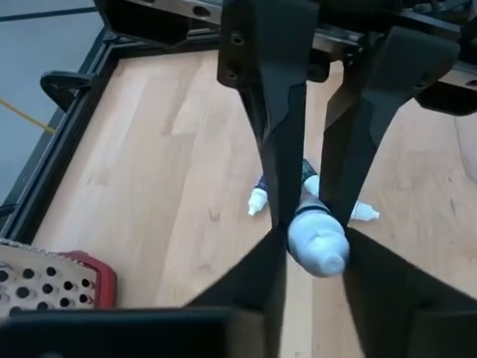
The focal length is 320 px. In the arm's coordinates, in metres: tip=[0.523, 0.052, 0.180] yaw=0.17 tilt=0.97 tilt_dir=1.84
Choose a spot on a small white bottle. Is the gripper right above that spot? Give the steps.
Small white bottle: pixel (316, 244)
Spot straight below the gripper: (328, 334)
Offset right in the image ≈ 0.002 m
Offset up in the image ≈ -0.010 m (measured in the arm's xy plane; from this camera angle, the point appears above the landing spot)
Image right, in the arm's axes = (cos(yaw), sin(yaw)) = (cos(0.17), sin(0.17)) = (0.986, 0.169)
Image up, in the arm's axes = (-sin(yaw), cos(yaw)) = (-0.169, 0.986)
Move = offset right * image right + offset up * image up = 0.002 * (0.986, 0.169) + (-0.010) * (-0.169, 0.986) = (0.004, -0.010) m
New position = tip + move = (0.523, 0.052) + (0.004, -0.010) = (0.527, 0.042) m
Length of the move = sqrt(0.004^2 + (-0.010)^2) = 0.011 m
Lined up (within 0.02 m)? 0.011 < 0.02, so yes
